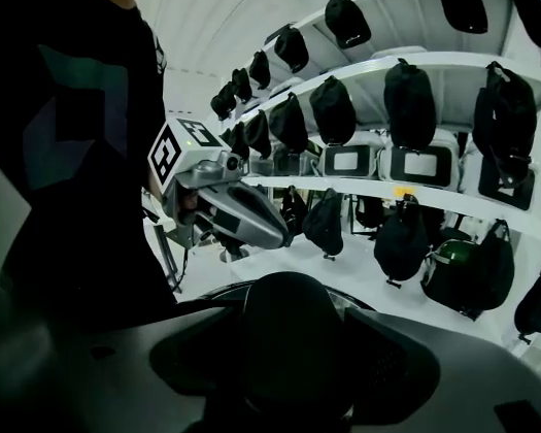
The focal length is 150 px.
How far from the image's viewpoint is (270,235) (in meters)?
0.154

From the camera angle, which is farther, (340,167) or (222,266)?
(222,266)

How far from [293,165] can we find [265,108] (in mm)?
354

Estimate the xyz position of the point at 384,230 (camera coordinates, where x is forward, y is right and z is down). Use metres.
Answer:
(0.369, 0.320, 0.033)

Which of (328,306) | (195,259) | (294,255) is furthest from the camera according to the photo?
(195,259)

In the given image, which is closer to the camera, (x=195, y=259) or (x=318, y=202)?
(x=318, y=202)

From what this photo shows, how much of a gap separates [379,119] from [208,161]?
3.419 ft

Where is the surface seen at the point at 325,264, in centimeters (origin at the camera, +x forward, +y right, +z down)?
(72.0, 27.1, 23.8)

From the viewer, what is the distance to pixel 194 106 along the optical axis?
3.006 m

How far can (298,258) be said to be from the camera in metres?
0.800

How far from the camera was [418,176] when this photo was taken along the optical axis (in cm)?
42.9

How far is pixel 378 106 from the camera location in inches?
23.21

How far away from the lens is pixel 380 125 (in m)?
0.810

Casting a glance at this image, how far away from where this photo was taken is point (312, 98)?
453 millimetres

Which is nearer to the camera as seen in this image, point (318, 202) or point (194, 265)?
point (318, 202)

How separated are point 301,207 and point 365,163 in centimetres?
35.3

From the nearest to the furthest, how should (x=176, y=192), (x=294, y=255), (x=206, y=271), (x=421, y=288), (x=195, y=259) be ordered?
(x=176, y=192) → (x=421, y=288) → (x=294, y=255) → (x=206, y=271) → (x=195, y=259)

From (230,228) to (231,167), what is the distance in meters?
0.086

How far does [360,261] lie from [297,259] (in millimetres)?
334

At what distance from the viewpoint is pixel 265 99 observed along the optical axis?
1.029m

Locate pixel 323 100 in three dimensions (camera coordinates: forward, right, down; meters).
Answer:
(0.419, 0.157, -0.369)

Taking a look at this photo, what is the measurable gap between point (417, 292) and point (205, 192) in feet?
2.615

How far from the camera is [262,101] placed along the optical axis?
1055 mm
